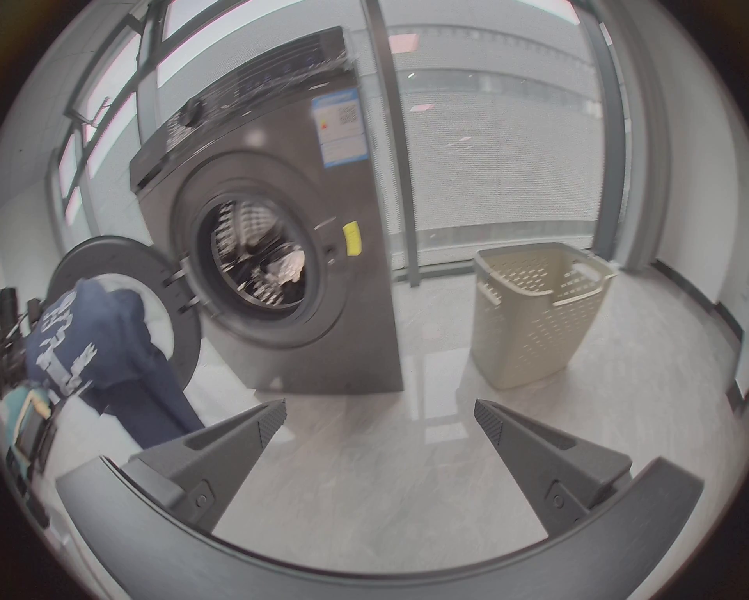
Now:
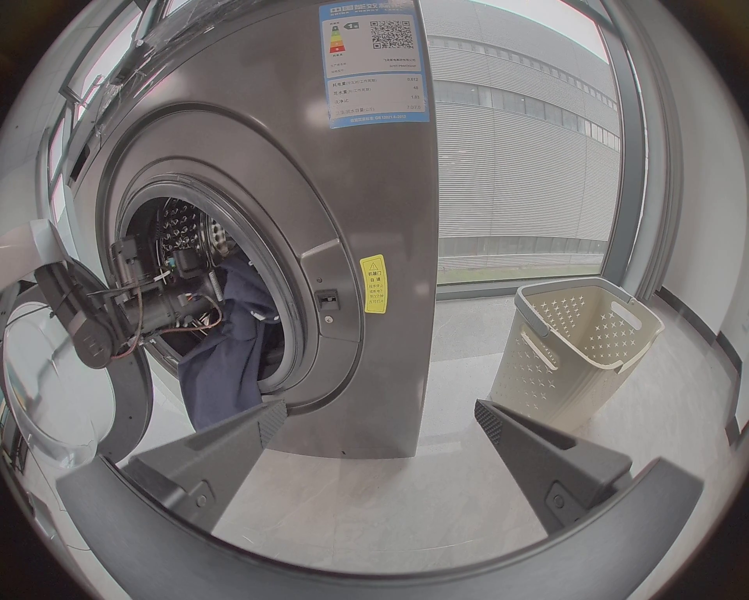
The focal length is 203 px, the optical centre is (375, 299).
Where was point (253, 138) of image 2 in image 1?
[288, 171]
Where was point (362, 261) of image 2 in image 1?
[345, 226]
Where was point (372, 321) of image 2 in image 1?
[354, 260]
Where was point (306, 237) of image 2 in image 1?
[317, 218]
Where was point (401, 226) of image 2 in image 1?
[361, 208]
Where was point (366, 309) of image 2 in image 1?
[349, 253]
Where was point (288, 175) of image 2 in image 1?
[306, 188]
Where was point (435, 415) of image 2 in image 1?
[424, 362]
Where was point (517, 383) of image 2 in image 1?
[483, 326]
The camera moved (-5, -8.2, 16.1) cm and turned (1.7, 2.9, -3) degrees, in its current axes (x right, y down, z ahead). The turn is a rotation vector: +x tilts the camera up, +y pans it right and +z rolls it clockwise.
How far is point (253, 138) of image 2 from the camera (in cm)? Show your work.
Match in image 1: (288, 171)
Lens distortion: too large to triangulate
Depth by eye ≈ 11.4 cm
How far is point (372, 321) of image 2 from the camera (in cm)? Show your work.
Match in image 1: (354, 260)
Lens distortion: small
Without the rotation = (354, 260) rotated by (-1.7, -2.9, 3) degrees = (346, 265)
Disparity in y = 265 - 321 = -56 px
Pixels from centre = 265 - 299 = -34 px
Depth = (focal length × move down - pixels from centre × move ahead) / disparity = (203 × (-8.2) - (-34) × 16.1) / (-56) = (-1664.6 - (-547.4)) / (-56) = -1117.2 / (-56) = 19.9 cm
